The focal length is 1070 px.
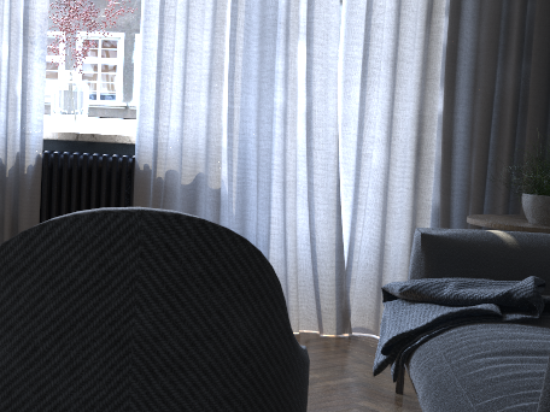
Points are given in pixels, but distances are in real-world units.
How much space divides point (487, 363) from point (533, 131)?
7.75ft

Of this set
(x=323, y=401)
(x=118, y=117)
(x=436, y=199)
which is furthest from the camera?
(x=118, y=117)

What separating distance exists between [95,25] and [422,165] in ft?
5.33

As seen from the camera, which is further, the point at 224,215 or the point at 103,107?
the point at 103,107

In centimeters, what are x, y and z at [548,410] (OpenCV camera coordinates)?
(41, 31, 165)

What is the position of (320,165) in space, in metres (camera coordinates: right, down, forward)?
(0.19, -0.18, 4.73)

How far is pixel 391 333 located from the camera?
316 centimetres

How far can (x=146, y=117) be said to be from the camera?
4.81 metres

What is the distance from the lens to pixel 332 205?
4779 millimetres

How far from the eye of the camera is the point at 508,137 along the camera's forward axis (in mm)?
4717

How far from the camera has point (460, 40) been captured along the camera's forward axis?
15.4ft

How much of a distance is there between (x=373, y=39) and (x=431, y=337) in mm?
2029

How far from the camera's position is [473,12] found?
4742 millimetres

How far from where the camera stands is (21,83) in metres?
4.85

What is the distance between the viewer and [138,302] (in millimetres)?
1370

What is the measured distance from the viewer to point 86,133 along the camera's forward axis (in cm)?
496

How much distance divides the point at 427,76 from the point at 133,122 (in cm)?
142

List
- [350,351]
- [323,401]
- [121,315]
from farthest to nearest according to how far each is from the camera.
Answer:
[350,351] > [323,401] > [121,315]

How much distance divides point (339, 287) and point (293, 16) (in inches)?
47.5

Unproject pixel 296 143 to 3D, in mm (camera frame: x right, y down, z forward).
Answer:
(89, -272, 4745)

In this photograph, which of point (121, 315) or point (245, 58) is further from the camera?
point (245, 58)

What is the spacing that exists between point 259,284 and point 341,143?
11.0 ft

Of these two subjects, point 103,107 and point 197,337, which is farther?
point 103,107
